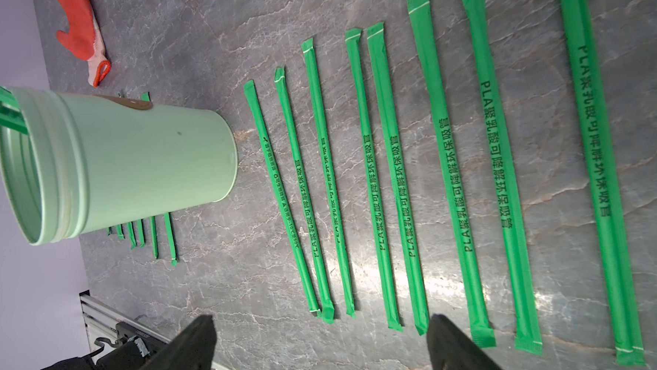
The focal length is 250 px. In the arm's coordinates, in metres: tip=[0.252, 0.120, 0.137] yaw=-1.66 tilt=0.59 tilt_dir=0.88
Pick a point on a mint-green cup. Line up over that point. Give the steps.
Mint-green cup: at (108, 164)
Where the gripper would land: (395, 235)
Error right in the picture ≈ -0.183 m
Error up in the picture ≈ 0.055 m
Picture right, in the arm's axes = (cos(yaw), sin(yaw)) = (cos(-1.66), sin(-1.66)) = (-0.089, -0.996)
Picture up, in the arm's axes = (-sin(yaw), cos(yaw)) = (0.996, -0.089)
Move = error right × picture right + error up × picture up = -0.183 × (-0.089, -0.996) + 0.055 × (0.996, -0.089) = (0.071, 0.177) m
Target = tip + move = (0.252, 0.120) + (0.071, 0.177) = (0.323, 0.297) m
Distance to move = √(0.071² + 0.177²) = 0.191 m
Lined up to begin with (within 0.02 m)? 0.191 ≥ 0.02, so no
